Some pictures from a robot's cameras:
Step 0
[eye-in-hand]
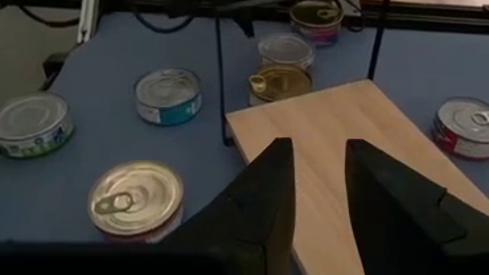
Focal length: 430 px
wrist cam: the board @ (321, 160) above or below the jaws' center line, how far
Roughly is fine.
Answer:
17 cm down
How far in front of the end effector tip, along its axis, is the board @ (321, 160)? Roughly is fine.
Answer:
About 29 cm
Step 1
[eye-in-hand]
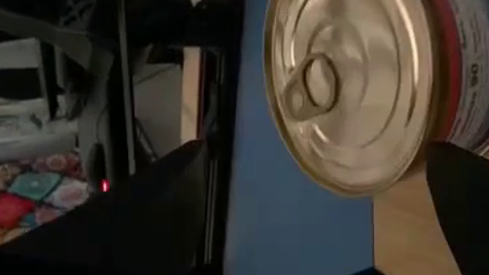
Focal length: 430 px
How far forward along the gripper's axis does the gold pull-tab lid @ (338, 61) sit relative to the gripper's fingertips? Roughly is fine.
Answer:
About 5 cm
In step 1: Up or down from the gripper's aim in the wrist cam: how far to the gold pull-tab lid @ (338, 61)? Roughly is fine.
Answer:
1 cm up
